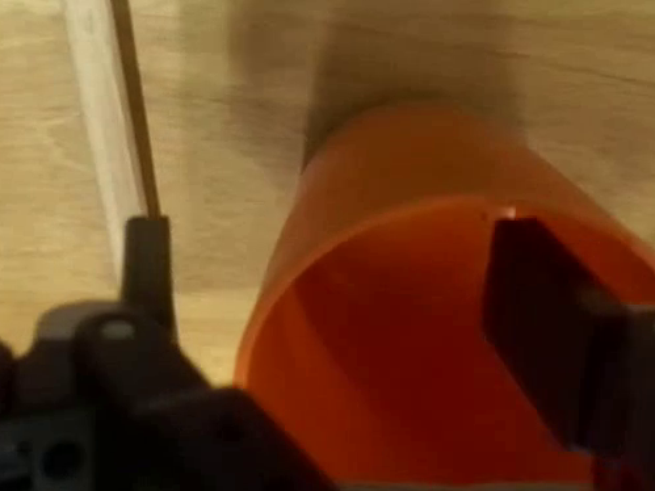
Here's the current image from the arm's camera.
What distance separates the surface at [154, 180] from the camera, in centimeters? 24.4cm
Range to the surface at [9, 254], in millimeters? 253mm
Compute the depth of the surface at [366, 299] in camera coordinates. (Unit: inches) 10.2in
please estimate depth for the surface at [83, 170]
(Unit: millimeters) 243mm
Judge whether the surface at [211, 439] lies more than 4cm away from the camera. yes
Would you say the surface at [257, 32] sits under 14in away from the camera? yes
